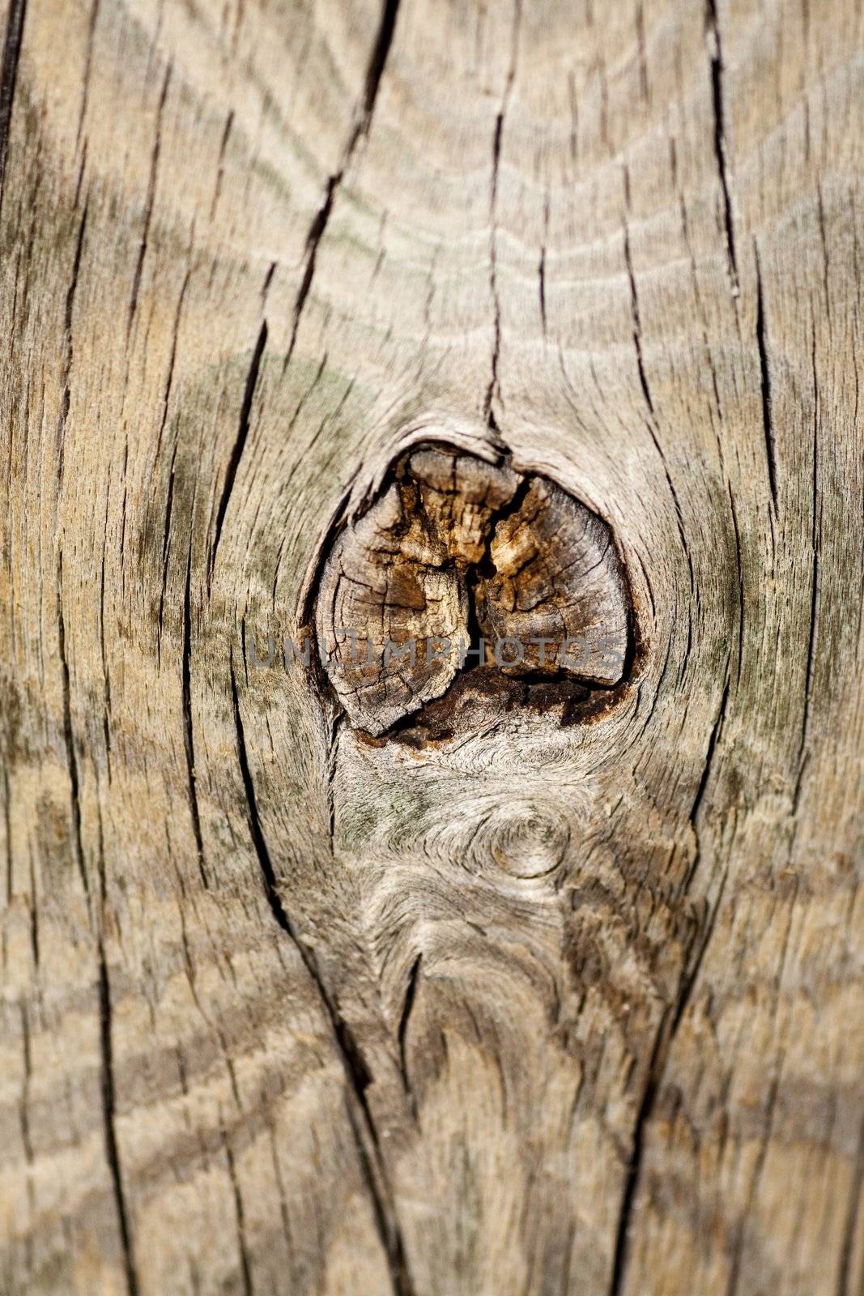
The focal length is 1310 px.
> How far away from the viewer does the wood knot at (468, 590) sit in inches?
Roughly 5.9 in
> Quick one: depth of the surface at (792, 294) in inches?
Roughly 5.5 in
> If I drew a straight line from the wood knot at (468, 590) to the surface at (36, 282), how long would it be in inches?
Roughly 2.3 in
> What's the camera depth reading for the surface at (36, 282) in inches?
Roughly 5.7 in
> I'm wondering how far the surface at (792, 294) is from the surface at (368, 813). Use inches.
Roughly 2.9 in
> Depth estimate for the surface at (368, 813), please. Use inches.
Roughly 6.0 in
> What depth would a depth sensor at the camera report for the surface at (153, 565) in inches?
Roughly 5.9 in
